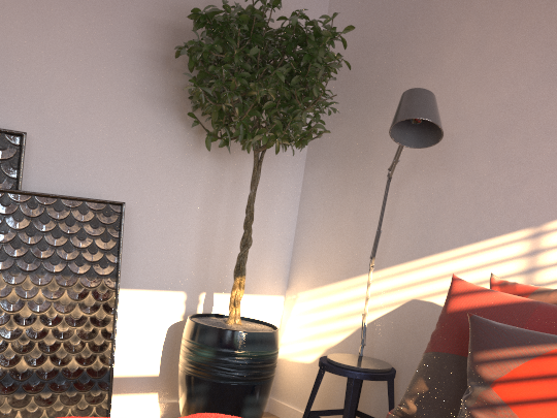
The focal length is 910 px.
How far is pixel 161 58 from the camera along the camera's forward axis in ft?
13.6

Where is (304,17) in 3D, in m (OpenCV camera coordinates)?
(0.11, -0.80, 3.90)

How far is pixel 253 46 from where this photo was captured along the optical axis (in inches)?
155

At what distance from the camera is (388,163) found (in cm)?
423

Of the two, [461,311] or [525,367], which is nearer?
[525,367]

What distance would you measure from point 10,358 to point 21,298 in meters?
0.24

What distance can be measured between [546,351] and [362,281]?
1.72 m

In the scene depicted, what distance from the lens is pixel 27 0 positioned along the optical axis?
378 cm

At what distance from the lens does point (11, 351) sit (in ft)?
11.9

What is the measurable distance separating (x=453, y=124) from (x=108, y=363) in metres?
1.79

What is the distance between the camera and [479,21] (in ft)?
12.7

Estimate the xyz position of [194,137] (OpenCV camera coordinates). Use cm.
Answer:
(-39, -33, 430)

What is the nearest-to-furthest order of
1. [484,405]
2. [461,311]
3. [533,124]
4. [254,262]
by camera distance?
[484,405] < [461,311] < [533,124] < [254,262]

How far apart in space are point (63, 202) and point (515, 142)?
1.84 metres

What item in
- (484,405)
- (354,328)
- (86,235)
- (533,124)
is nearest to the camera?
(484,405)

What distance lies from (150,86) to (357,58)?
1.02m

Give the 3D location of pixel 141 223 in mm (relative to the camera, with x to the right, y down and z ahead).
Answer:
(-615, 68, 4189)

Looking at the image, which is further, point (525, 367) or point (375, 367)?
point (375, 367)

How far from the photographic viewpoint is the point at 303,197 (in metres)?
4.69

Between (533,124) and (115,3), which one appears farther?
(115,3)

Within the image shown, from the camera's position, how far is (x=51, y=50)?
3855mm

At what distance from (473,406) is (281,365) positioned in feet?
7.29

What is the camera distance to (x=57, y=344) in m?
3.75
